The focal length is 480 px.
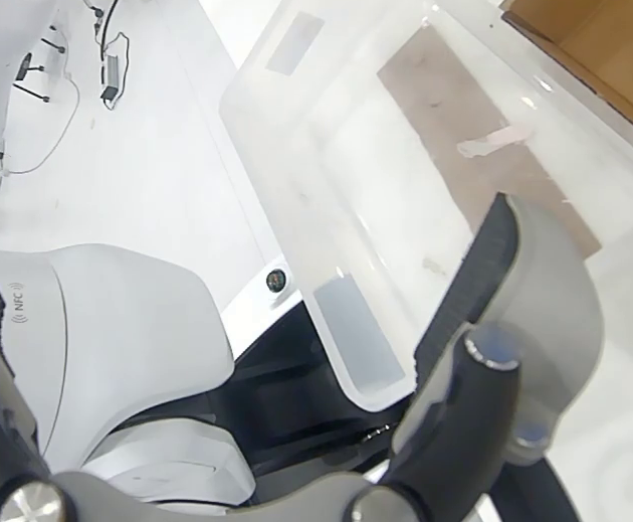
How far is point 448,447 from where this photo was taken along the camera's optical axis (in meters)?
0.07

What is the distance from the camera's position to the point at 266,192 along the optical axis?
0.41 metres

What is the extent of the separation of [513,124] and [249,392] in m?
0.71

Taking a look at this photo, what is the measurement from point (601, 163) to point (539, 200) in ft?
0.13

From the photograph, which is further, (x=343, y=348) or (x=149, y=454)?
(x=149, y=454)

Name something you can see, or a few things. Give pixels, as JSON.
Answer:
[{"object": "clear bin", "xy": [349, 19]}]

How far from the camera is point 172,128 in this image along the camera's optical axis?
1954 millimetres

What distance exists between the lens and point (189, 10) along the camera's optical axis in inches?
77.09

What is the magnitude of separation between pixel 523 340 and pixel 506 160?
0.989 feet

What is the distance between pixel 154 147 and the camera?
2.04 m

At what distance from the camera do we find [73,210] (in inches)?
101.46

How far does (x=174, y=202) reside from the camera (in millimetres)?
1898

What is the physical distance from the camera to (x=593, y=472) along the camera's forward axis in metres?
0.32

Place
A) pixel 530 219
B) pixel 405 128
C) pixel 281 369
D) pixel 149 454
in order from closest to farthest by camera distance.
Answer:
pixel 530 219, pixel 405 128, pixel 149 454, pixel 281 369

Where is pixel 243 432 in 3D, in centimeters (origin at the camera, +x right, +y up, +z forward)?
(-12.2, -30.5, 89.8)

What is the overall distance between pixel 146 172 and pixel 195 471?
5.811ft

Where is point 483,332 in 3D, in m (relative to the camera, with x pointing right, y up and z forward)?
(0.025, -0.010, 0.083)

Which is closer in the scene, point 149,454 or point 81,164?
point 149,454
